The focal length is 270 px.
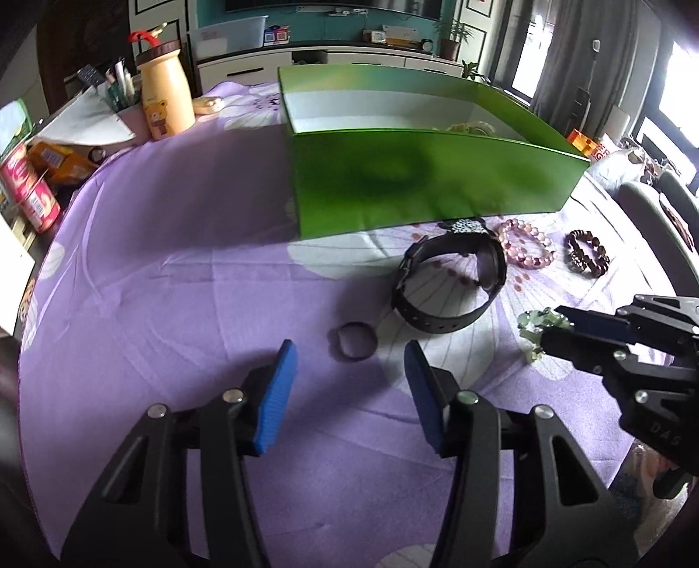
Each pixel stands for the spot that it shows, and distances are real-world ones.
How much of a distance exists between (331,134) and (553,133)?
265 millimetres

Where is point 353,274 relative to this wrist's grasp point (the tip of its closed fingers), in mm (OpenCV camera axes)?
(2, -36, 29)

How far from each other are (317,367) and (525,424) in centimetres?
9.6

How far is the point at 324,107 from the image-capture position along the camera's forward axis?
27.9cm

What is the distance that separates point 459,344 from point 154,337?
175 millimetres

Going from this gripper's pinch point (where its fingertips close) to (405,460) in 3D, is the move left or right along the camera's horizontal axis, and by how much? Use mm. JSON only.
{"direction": "right", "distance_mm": 26}

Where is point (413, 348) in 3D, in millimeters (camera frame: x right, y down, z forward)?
(28, 31, 111)

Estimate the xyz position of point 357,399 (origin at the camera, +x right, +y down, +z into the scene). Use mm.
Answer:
(4, 58, 118)

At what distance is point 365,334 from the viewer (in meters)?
0.138

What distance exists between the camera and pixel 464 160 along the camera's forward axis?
14.6 cm

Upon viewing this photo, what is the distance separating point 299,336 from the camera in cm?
13.4

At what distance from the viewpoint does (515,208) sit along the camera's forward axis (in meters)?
0.202

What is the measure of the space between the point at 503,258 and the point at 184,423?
16.6cm

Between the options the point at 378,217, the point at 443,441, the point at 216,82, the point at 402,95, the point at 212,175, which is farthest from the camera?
the point at 216,82

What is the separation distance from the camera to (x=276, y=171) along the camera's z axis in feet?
0.710

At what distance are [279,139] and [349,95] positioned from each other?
106mm

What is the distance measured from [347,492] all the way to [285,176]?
0.739ft

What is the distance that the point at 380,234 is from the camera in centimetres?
18.0

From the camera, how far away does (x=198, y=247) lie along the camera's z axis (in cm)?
16.3

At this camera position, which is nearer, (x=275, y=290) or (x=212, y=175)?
(x=275, y=290)

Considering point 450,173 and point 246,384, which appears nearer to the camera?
point 246,384

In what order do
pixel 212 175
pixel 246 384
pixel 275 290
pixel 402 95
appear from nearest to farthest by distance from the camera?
pixel 246 384 → pixel 275 290 → pixel 212 175 → pixel 402 95

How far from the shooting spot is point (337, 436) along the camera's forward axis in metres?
0.107

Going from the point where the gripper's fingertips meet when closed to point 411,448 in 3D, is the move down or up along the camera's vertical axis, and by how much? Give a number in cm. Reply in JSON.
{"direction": "down", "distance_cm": 4.5}

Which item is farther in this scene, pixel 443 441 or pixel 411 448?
pixel 411 448

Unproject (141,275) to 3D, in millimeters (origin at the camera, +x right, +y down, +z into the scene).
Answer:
(-145, -1, 146)

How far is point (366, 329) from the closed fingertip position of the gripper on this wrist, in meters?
0.015
